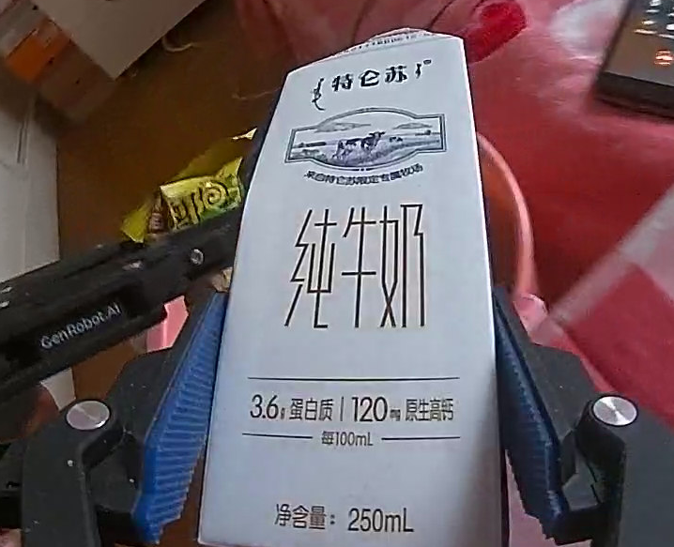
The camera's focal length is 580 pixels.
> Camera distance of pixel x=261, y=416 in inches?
approximately 4.1 inches
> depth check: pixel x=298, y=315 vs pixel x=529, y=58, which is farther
pixel x=529, y=58
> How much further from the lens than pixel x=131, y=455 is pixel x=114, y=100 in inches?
approximately 62.6 inches
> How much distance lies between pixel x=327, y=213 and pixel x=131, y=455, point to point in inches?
approximately 2.6 inches
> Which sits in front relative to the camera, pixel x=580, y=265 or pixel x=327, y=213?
pixel x=327, y=213
